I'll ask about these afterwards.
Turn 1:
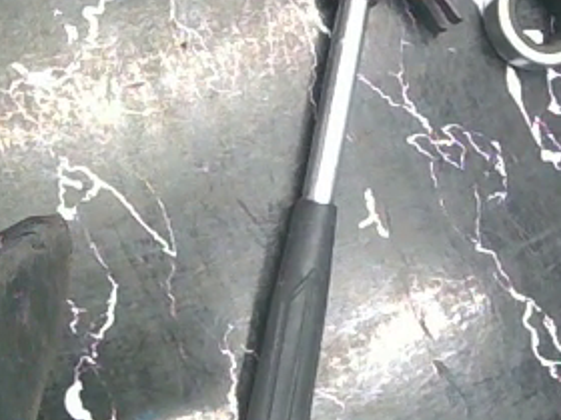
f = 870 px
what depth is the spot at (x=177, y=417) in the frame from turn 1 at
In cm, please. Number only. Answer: 25.0
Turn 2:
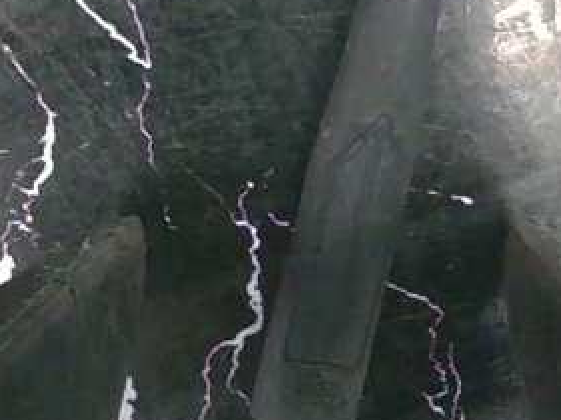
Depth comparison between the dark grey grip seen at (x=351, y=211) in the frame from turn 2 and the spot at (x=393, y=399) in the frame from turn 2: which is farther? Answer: spot at (x=393, y=399) in the frame from turn 2
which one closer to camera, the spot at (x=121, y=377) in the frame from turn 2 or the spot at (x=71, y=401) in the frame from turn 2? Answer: spot at (x=71, y=401) in the frame from turn 2
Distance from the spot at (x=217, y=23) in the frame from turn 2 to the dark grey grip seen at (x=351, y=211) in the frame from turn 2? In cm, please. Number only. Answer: 3.7
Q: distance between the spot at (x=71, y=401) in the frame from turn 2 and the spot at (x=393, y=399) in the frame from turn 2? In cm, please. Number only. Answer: 7.2
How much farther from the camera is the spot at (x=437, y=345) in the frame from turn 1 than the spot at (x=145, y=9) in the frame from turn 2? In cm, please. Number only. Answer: 13.5
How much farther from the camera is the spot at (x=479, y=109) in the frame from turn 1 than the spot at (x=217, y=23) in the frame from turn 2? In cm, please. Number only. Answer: 14.3
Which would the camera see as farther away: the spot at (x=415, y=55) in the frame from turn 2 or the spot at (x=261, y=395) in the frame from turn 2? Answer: spot at (x=261, y=395) in the frame from turn 2
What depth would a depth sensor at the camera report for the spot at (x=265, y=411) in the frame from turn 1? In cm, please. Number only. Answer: 24.6
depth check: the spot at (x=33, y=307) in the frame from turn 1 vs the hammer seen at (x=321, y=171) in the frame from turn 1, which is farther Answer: hammer seen at (x=321, y=171) in the frame from turn 1
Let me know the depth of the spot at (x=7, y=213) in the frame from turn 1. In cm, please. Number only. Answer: 24.0
